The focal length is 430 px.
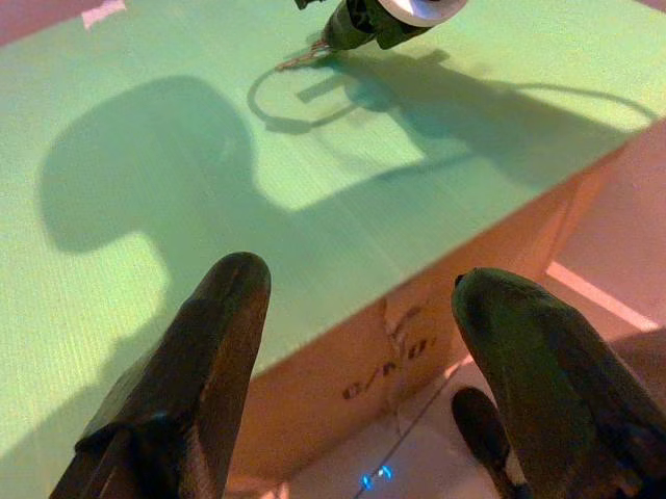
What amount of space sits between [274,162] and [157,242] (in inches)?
3.59

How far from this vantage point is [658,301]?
57.8 cm

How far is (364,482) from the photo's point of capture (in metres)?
0.627

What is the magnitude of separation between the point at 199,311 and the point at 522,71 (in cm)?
32.2

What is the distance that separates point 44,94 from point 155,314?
0.868 ft

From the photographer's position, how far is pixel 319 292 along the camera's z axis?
233mm

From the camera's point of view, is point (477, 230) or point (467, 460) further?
point (467, 460)

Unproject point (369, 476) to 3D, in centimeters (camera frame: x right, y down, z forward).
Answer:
(5.1, 34.5, 63.0)

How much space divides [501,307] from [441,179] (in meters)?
0.192

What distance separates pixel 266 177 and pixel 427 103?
0.130 meters

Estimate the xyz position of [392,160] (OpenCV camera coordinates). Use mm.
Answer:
(37, -59, 276)

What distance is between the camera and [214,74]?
339 mm

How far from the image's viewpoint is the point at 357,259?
0.791 ft

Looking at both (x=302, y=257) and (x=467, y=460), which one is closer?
(x=302, y=257)

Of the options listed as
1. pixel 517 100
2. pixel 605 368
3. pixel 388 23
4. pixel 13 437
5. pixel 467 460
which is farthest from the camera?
pixel 467 460

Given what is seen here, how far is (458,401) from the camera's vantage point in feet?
2.185

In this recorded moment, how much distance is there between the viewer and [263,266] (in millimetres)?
100

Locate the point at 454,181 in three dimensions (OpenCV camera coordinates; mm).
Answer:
(74, -43, 264)

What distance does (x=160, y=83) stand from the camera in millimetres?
343

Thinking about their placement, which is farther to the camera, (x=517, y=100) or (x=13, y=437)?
(x=517, y=100)

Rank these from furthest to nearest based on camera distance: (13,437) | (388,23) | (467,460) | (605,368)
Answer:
(467,460), (388,23), (13,437), (605,368)

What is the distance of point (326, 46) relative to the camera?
12.69 inches

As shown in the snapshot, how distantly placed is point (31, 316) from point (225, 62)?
236 mm
